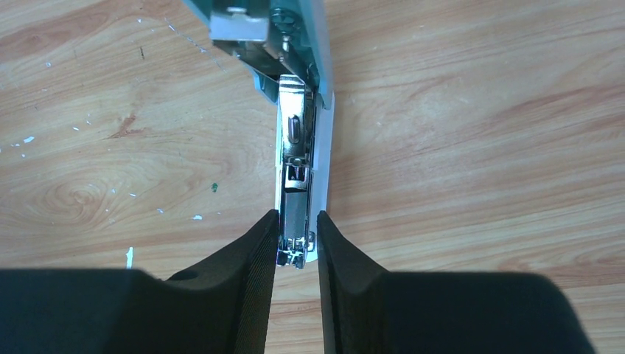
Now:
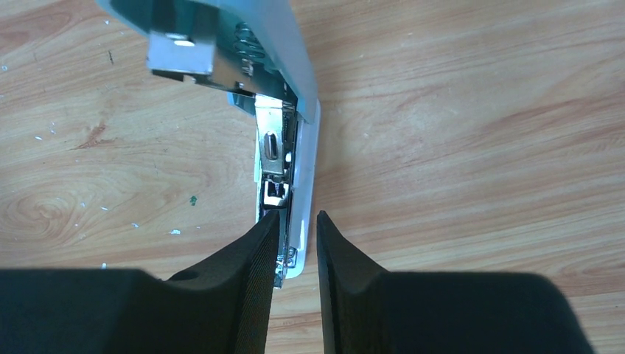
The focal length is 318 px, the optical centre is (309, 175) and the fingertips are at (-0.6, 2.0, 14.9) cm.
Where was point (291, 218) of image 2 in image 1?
[311, 202]
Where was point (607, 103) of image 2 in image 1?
[619, 91]
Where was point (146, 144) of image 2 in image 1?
[172, 133]
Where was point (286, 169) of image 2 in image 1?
[306, 153]
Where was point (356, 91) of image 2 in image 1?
[370, 82]
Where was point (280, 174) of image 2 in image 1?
[301, 157]
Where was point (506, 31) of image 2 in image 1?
[516, 21]
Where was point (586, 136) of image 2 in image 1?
[598, 123]
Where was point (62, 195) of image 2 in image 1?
[94, 182]
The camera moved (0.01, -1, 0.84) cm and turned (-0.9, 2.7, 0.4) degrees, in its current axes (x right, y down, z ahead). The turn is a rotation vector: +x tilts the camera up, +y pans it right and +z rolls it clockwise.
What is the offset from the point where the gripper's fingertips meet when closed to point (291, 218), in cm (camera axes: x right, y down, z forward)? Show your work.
In image 1: (311, 202)
Lens distortion: small
Corrected for the turn = (311, 202) rotated by (0.9, -2.7, -0.4) degrees = (296, 197)
Disparity in y = 197 - 218 = -21 px
Pixels from centre = 197 - 175 = 22 px
Depth = (focal length * move down - pixels from centre * move ahead) / disparity = (318 * (-1) - 22 * 0.84) / (-21) = (-318 - 18.48) / (-21) = -336.48 / (-21) = 16.0 cm
Right of the camera = (x - centre x) * depth / focal length = (291 - 309) * 16.0 / 318 = -0.9 cm
Down from the camera = (y - centre y) * depth / focal length = (218 - 175) * 16.0 / 318 = 2.2 cm
Offset = (right, down, depth) - fingertips = (-0.9, 2.2, 16.0) - (-0.6, 2.0, 14.9) = (-0.3, 0.2, 1.1) cm
Would the fingertips close on that exact spot? maybe
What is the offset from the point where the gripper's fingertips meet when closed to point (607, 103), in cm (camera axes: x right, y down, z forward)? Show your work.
In image 1: (619, 91)
Lens distortion: small
Corrected for the turn = (619, 91) rotated by (0.9, -2.7, -0.4) degrees = (592, 87)
Disparity in y = 87 - 103 = -16 px
Pixels from centre = 87 - 175 = -88 px
Depth = (focal length * move down - pixels from centre * move ahead) / disparity = (318 * (-1) - (-88) * 0.84) / (-16) = (-318 - (-73.92)) / (-16) = -244.08 / (-16) = 15.3 cm
Right of the camera ≈ 14.5 cm
Down from the camera ≈ -3.5 cm
Offset = (right, down, depth) - fingertips = (14.5, -3.5, 15.3) - (-0.6, 2.0, 14.9) = (15.1, -5.5, 0.4) cm
Would the fingertips close on that exact spot? no
